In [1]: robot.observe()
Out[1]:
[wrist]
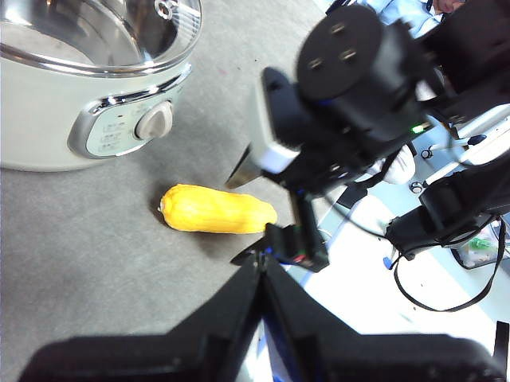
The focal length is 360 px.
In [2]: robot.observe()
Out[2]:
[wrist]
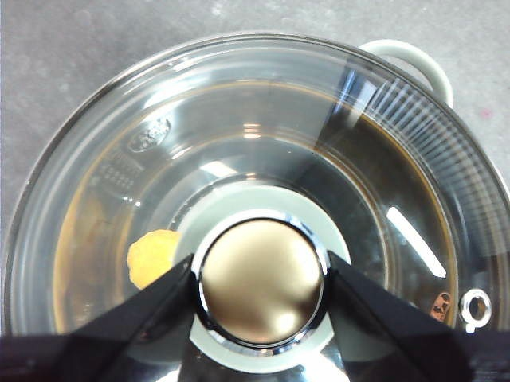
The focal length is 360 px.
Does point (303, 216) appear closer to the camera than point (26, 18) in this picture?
Yep
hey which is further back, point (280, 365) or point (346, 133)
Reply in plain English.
Point (346, 133) is the more distant one.
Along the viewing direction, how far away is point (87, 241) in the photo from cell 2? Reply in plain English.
That's 7.3 inches.
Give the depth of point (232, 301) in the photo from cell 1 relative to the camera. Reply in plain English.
3.7 inches, roughly.
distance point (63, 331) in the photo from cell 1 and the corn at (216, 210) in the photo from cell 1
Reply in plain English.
I'd say 6.2 inches.
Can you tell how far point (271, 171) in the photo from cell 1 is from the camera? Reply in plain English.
10.5 inches, roughly.
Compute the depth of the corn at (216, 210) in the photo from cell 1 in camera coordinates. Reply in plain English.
13.9 inches.
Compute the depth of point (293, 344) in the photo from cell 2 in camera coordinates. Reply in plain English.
Estimated at 4.2 inches.
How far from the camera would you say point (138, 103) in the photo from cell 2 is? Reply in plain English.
The depth is 6.7 inches.
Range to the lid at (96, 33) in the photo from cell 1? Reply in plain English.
The lid at (96, 33) in the photo from cell 1 sits about 14.9 inches away.
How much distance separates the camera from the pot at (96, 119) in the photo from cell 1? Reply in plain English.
It's about 10.0 inches away.
